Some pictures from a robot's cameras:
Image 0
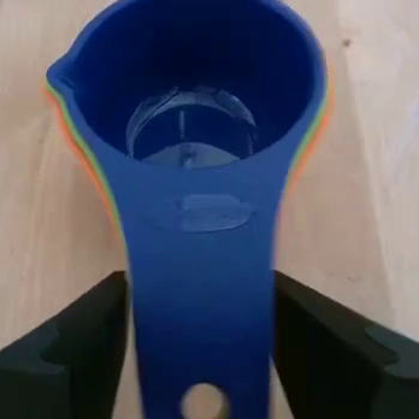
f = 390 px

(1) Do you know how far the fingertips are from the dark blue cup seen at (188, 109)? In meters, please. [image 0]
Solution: 0.075
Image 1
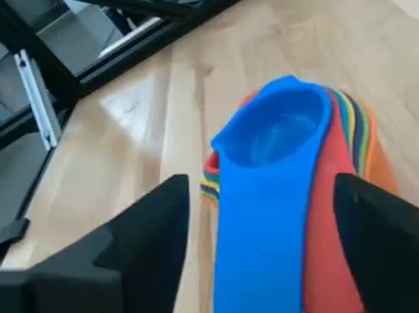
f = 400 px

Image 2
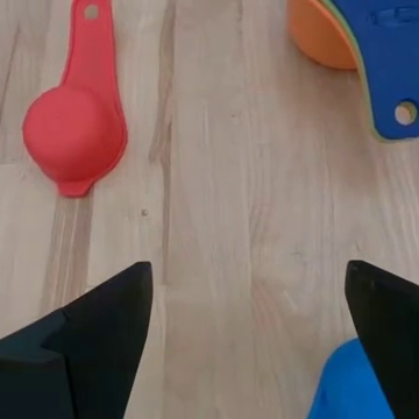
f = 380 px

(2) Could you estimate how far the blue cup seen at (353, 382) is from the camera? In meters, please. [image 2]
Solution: 0.168
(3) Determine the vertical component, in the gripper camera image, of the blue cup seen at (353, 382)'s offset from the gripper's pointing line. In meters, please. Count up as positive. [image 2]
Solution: -0.075
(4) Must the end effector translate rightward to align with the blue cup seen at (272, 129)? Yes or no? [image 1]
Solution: Yes
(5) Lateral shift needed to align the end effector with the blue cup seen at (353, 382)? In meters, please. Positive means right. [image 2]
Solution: 0.053
